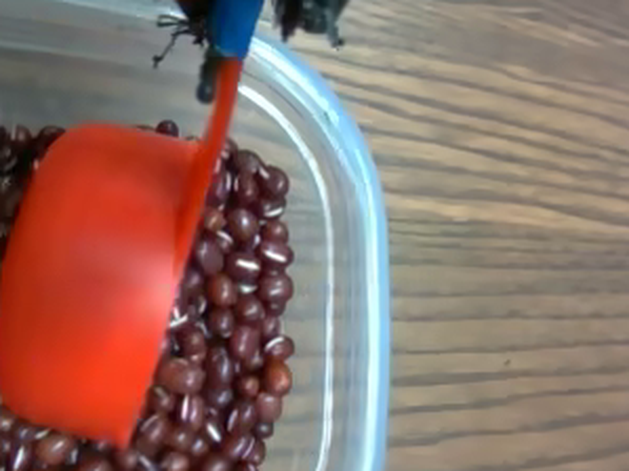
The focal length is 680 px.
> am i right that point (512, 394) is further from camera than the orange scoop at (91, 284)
yes
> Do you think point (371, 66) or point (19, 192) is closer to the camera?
point (19, 192)
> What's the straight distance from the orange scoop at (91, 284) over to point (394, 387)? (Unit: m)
0.123 m
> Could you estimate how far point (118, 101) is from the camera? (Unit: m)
0.187 m
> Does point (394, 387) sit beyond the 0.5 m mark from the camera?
no
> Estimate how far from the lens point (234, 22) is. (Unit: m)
0.078 m
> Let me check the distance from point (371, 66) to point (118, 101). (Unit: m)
0.081 m
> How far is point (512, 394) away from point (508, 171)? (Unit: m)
0.073 m
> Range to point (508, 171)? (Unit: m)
0.234 m
